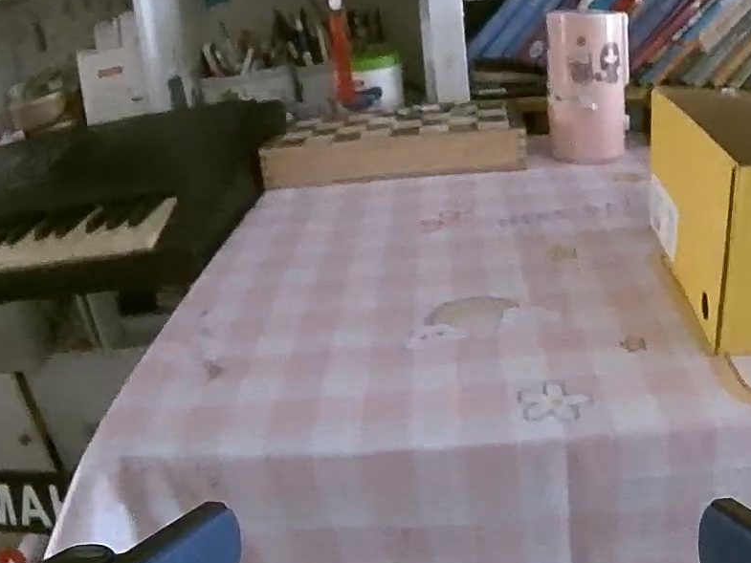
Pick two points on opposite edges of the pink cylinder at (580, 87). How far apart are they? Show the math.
Actual size ≈ 8.2 cm
Edge pixels: (548, 87), (626, 87)
Size in pixels = 626 − 548 = 78 px
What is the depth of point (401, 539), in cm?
38.4
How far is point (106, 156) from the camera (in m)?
0.771
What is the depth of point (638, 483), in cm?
36.5
